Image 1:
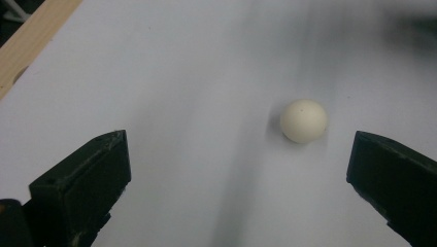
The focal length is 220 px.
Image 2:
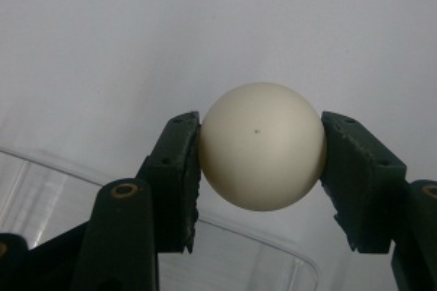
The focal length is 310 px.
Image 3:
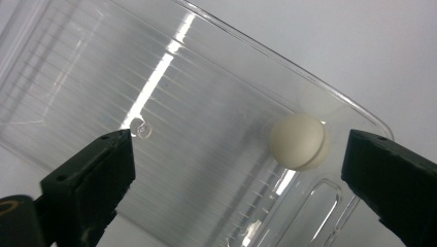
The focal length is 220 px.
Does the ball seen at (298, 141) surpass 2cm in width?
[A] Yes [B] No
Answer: A
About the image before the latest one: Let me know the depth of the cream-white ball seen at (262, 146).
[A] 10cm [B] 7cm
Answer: B
